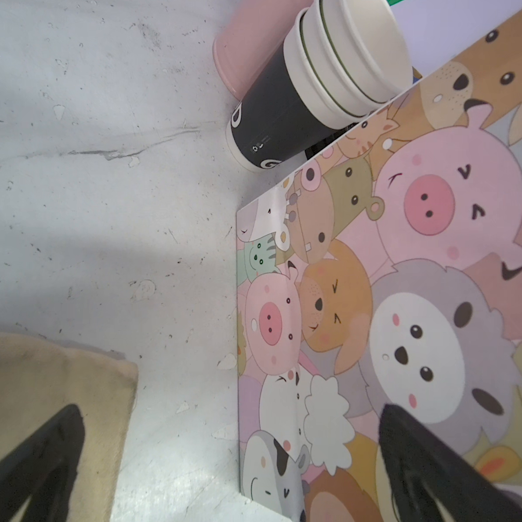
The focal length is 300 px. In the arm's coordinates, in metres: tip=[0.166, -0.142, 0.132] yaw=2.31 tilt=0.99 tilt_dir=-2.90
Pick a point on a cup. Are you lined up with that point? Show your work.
Cup: pixel (286, 114)
Going straight down, the gripper lands at: (133, 400)
Gap right in the image ~ 0.073 m
Gap up in the image ~ 0.190 m
Image right, in the arm's axes = (cos(yaw), sin(yaw)) = (cos(2.31), sin(2.31)) = (-0.674, 0.739)
Image up, in the arm's axes = (-sin(yaw), cos(yaw)) = (-0.739, -0.674)
Move = gap right * image right + gap up * image up = 0.073 * (-0.674, 0.739) + 0.190 * (-0.739, -0.674) = (-0.190, -0.074) m
Target = tip + move = (0.166, -0.142) + (-0.190, -0.074) = (-0.024, -0.216) m
Length of the move = sqrt((-0.190)**2 + (-0.074)**2) = 0.204 m
Lined up (within 0.02 m)? 0.204 >= 0.02, so no
